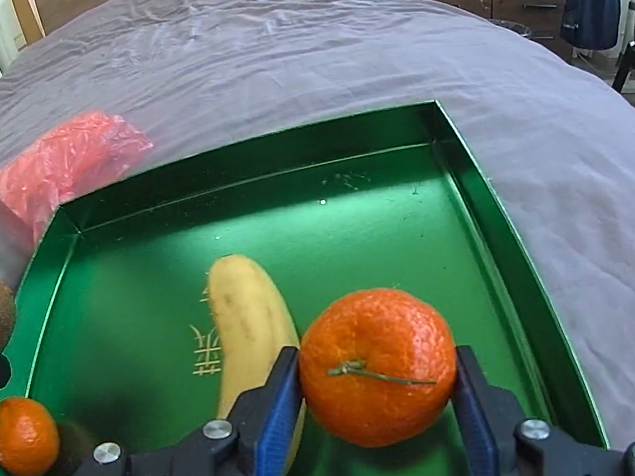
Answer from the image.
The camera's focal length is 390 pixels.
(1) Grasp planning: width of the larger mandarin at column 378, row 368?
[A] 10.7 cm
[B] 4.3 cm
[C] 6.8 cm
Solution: [B]
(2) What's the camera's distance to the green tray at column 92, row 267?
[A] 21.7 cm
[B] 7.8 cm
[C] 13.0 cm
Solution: [A]
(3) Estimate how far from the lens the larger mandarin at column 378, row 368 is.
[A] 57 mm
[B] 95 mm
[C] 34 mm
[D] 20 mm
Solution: [B]
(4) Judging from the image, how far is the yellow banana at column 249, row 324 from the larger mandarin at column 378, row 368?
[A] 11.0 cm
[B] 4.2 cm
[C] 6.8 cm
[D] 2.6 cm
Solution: [C]
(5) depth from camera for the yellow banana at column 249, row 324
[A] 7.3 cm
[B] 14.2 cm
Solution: [B]
